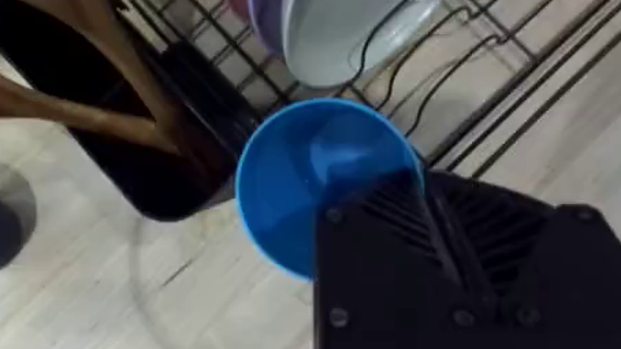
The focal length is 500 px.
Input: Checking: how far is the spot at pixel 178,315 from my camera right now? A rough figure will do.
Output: 36 cm or so.
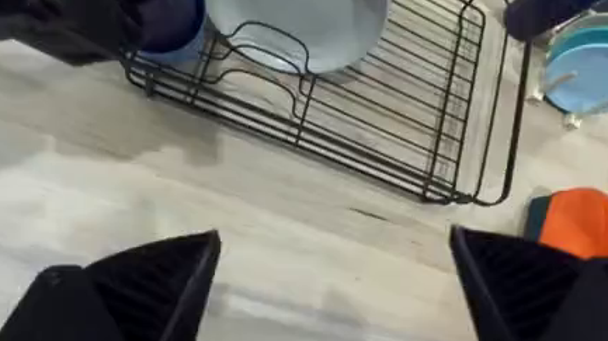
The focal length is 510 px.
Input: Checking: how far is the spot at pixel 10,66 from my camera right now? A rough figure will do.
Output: 47 cm or so.
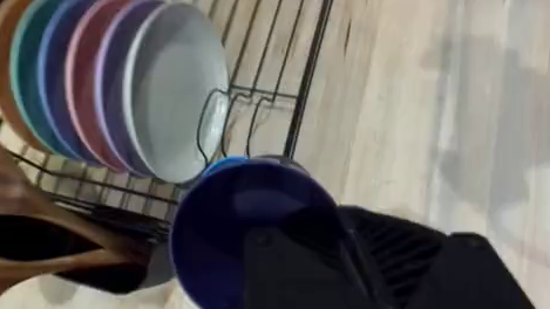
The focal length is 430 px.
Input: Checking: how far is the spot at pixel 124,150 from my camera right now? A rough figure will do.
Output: 36 cm or so.
